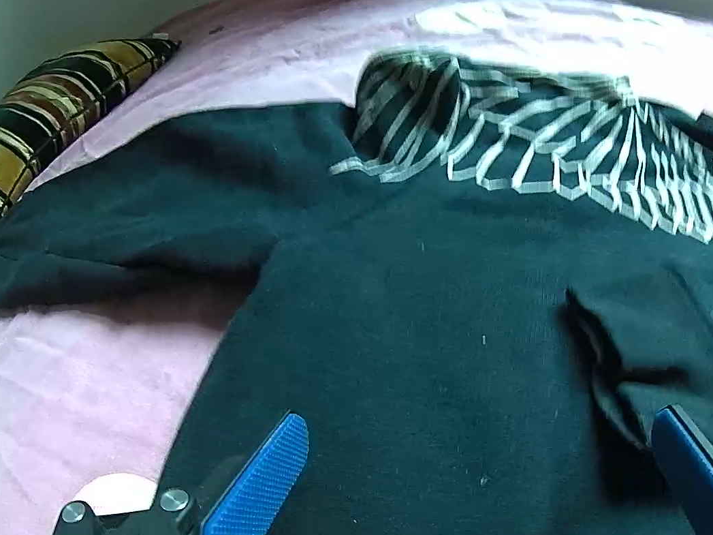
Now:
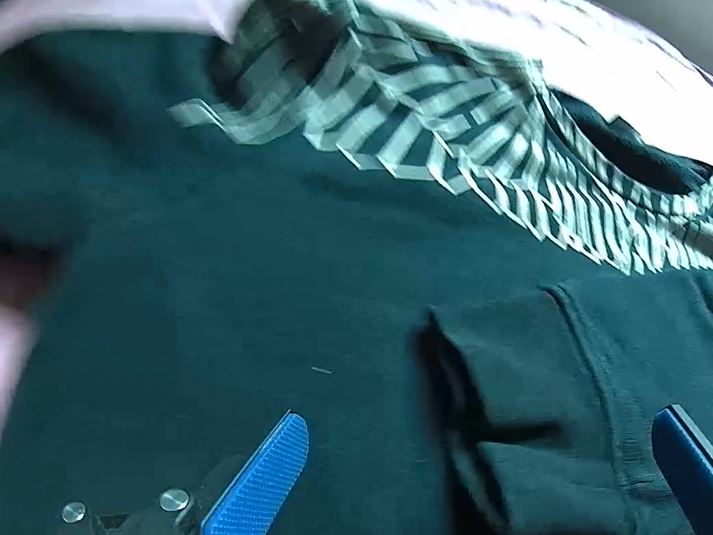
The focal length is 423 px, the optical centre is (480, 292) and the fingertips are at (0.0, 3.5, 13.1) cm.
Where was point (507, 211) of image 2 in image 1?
[621, 209]
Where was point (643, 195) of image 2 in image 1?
out of view
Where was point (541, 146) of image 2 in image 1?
[643, 149]
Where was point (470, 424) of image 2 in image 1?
[610, 373]
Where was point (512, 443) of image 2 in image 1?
[647, 387]
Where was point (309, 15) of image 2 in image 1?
[420, 76]
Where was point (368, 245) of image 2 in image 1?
[507, 246]
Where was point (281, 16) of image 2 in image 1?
[396, 81]
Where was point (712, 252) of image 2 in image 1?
out of view
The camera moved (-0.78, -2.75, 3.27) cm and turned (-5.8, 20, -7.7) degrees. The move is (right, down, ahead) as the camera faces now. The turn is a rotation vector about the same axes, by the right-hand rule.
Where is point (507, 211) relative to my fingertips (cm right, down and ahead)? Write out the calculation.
Same point in image 1: (621, 209)
Lens distortion: too large to triangulate
Estimated depth ≈ 21.2 cm
Right of the camera = (x - centre x) × depth / focal length = (507 - 480) × 21.2 / 423 = 1.4 cm
Down from the camera = (y - centre y) × depth / focal length = (211 - 292) × 21.2 / 423 = -4.1 cm
Offset = (right, down, depth) - fingertips = (1.4, -4.1, 21.2) - (0.0, 3.5, 13.1) = (1.4, -7.6, 8.1) cm
Would closing now pinch that exact spot? no
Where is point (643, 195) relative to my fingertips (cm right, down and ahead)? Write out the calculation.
Same point in image 1: out of view, so can't triangulate
Estimated depth ≈ 27.4 cm
Right of the camera ≈ 11.4 cm
Down from the camera ≈ -6.7 cm
Offset = (right, down, depth) - fingertips = (11.4, -6.7, 27.4) - (0.0, 3.5, 13.1) = (11.4, -10.2, 14.3) cm
Would closing now pinch that exact spot? no
